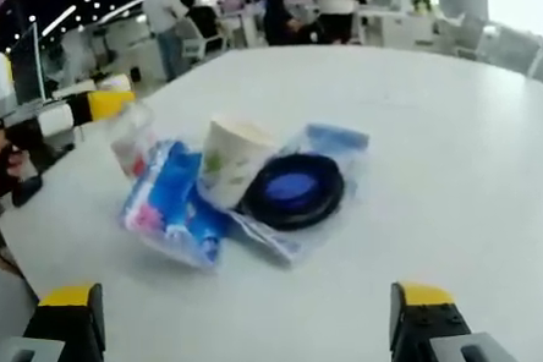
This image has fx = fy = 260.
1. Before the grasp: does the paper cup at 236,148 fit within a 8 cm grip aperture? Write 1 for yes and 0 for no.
1
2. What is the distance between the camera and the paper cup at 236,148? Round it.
24 cm
